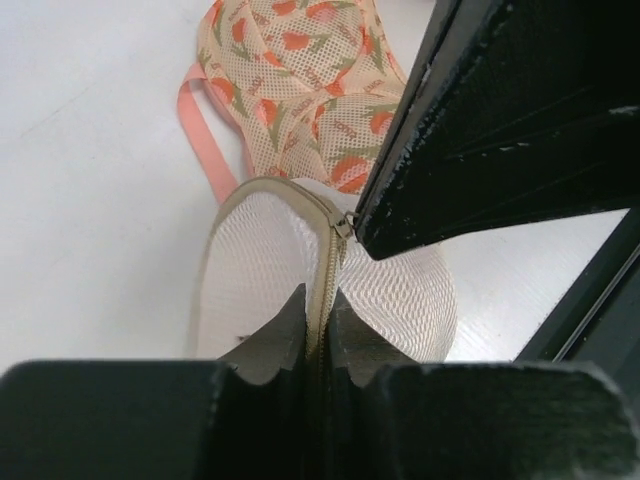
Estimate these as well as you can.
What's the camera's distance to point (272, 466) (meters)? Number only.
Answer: 0.061
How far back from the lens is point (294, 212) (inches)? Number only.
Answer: 5.9
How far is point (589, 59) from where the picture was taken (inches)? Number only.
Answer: 3.0
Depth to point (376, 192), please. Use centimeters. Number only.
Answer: 10.7
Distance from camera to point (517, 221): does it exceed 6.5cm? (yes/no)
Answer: Yes
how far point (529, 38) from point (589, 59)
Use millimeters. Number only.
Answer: 14
